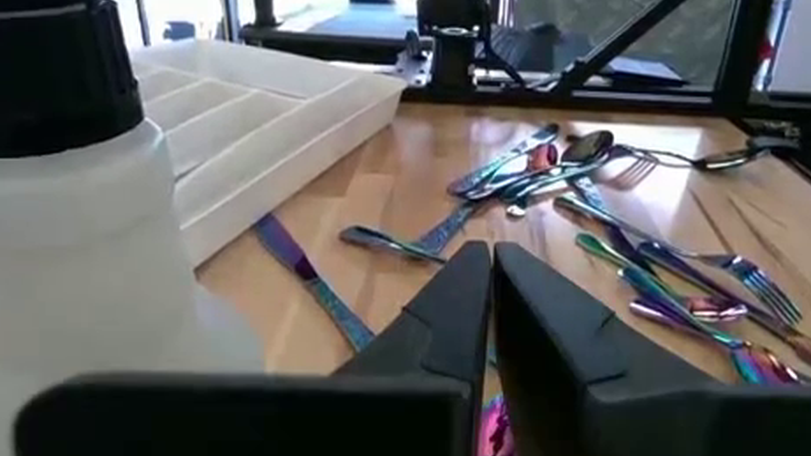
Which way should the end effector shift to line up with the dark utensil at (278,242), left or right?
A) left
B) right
A
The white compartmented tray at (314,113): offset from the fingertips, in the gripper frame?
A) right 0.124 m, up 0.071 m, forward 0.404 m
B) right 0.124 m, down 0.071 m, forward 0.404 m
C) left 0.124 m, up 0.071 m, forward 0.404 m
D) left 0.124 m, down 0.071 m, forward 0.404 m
D
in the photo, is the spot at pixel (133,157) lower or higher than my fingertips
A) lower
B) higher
B
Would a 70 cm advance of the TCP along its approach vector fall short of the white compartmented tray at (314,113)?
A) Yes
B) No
B
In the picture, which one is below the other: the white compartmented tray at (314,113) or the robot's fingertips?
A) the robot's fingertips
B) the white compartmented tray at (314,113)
A
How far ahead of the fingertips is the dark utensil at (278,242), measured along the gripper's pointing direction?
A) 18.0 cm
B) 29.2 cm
B
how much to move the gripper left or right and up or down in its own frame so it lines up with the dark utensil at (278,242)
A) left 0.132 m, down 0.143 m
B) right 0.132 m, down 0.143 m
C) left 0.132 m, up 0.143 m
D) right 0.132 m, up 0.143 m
A
